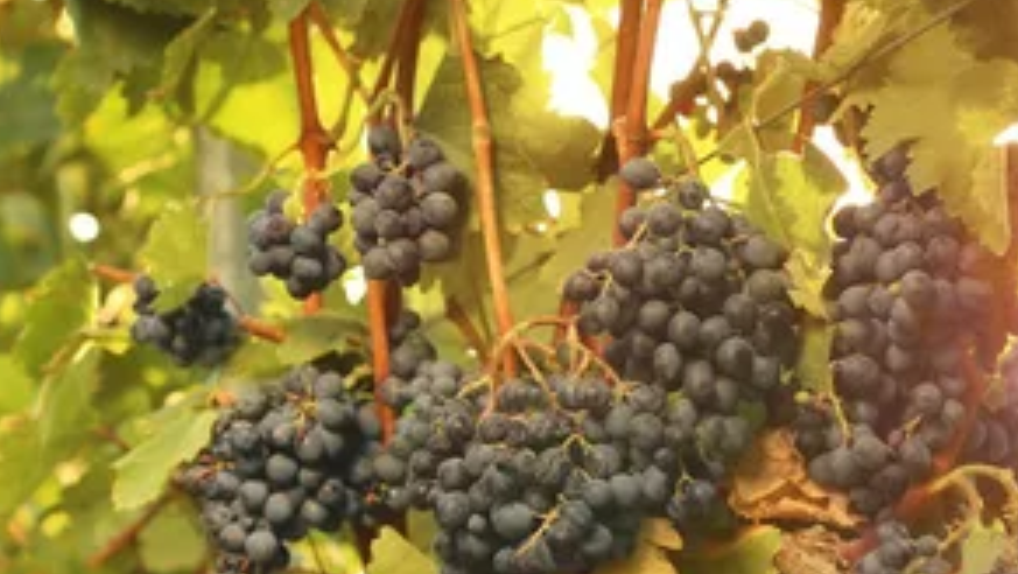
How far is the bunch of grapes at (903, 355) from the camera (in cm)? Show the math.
Edge pixels: (903, 147), (878, 517)
True span ≈ 14.9 cm
Span in pixels = √((903 − 878)² + (517 − 147)²) = 371 px
Focal length ≈ 2380 px
Depth = focal length × true span ÷ span in pixels = 2380 × 14.9 ÷ 371 = 95.6 cm
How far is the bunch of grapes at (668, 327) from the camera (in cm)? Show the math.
Edge pixels: (675, 178), (700, 519)
True span ≈ 13.9 cm
Span in pixels = √((700 − 675)² + (519 − 178)²) = 342 px
Depth = focal length × true span ÷ span in pixels = 2380 × 13.9 ÷ 342 = 96.7 cm
